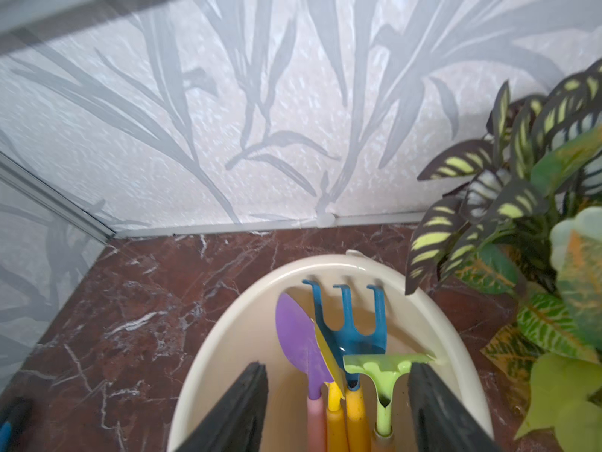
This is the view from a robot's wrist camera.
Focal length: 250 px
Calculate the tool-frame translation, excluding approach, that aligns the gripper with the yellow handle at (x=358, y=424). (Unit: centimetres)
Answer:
Right 2.1 cm, then down 18.5 cm.
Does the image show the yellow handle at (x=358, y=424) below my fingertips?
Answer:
Yes.
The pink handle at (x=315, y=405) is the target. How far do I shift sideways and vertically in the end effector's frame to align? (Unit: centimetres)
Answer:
Left 2.2 cm, then down 18.3 cm.
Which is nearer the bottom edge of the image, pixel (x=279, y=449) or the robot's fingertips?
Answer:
Pixel (x=279, y=449).
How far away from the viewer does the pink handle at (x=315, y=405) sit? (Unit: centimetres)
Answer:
About 26.2 cm.
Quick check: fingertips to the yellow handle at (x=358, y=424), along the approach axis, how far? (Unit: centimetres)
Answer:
About 8.0 cm.
